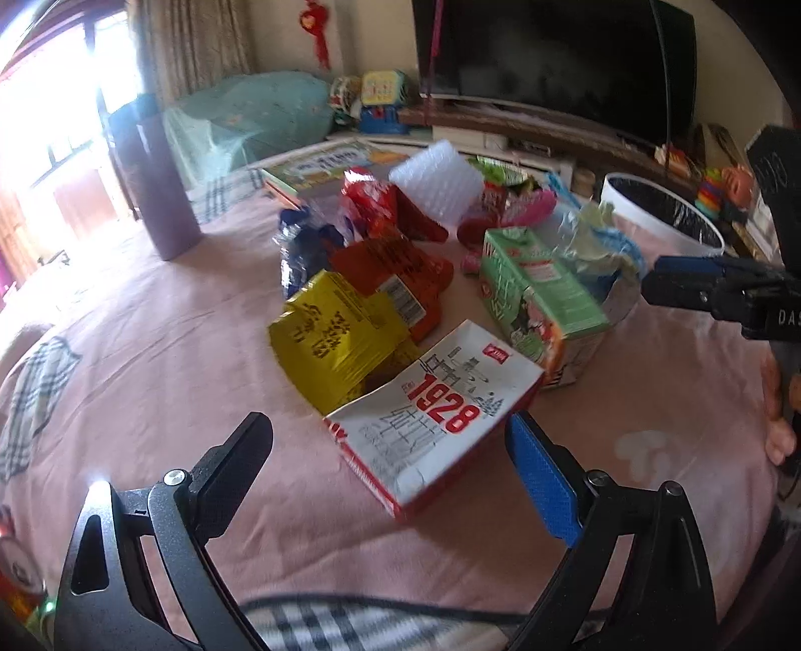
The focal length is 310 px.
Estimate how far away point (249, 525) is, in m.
0.108
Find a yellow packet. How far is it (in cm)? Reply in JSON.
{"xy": [336, 336], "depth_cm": 12.6}
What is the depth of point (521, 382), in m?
0.117
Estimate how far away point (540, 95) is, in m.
0.868
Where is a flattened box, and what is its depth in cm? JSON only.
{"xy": [436, 416], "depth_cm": 11.1}
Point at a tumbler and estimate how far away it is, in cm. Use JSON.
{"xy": [160, 181], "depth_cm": 23.3}
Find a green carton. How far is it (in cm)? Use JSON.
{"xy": [541, 296], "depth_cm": 12.8}
